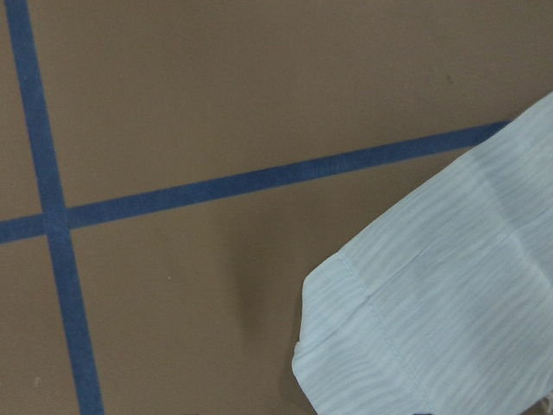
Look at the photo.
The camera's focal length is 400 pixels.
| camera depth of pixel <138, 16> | 19.5 cm |
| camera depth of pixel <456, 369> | 19.9 cm |
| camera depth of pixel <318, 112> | 20.2 cm |
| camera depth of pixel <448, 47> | 21.5 cm |
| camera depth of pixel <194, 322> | 18.6 cm |
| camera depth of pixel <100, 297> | 18.2 cm |
